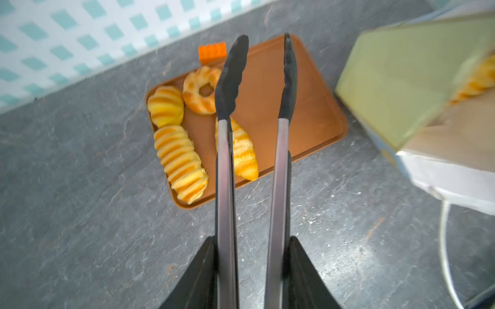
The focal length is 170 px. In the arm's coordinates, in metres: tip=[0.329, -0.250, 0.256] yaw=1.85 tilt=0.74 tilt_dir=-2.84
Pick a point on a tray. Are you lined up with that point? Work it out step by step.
Tray: pixel (318, 125)
Where the gripper would land, going straight down: (251, 214)
Offset right in the image ≈ 0.144 m
Offset up in the image ≈ 0.169 m
Image right, in the arm's axes = (cos(yaw), sin(yaw)) = (cos(1.85), sin(1.85)) = (-0.276, 0.961)
Image up, in the arm's axes = (-sin(yaw), cos(yaw)) = (-0.961, -0.276)
Move = offset right × image right + offset up × image up = 0.144 × (-0.276, 0.961) + 0.169 × (-0.961, -0.276) = (-0.202, 0.092) m
Target = tip + move = (0.329, -0.250) + (-0.202, 0.092) = (0.127, -0.158) m
Distance to move = √((-0.202)² + 0.092²) = 0.222 m
Lined up (within 0.02 m)? 0.222 ≥ 0.02, so no
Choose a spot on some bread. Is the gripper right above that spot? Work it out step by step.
Bread: pixel (200, 104)
Where the gripper would land, going straight down: (251, 214)
Offset right in the image ≈ -0.105 m
Offset up in the image ≈ 0.205 m
Image right, in the arm's axes = (cos(yaw), sin(yaw)) = (cos(1.85), sin(1.85)) = (-0.276, 0.961)
Image up, in the arm's axes = (-sin(yaw), cos(yaw)) = (-0.961, -0.276)
Move = offset right × image right + offset up × image up = -0.105 × (-0.276, 0.961) + 0.205 × (-0.961, -0.276) = (-0.168, -0.157) m
Target = tip + move = (0.329, -0.250) + (-0.168, -0.157) = (0.161, -0.407) m
Distance to move = √((-0.168)² + (-0.157)²) = 0.230 m
Lined up (within 0.02 m)? 0.230 ≥ 0.02, so no
